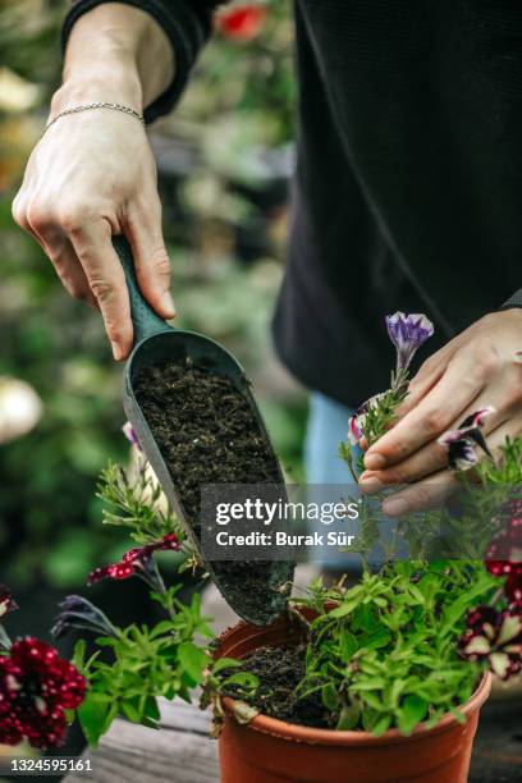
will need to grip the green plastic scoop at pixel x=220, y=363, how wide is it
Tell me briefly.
Something like 3.3in.
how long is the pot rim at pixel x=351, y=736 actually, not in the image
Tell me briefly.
About 5.6in, I think.
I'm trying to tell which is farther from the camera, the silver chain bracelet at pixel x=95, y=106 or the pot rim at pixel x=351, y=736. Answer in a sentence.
The silver chain bracelet is farther.
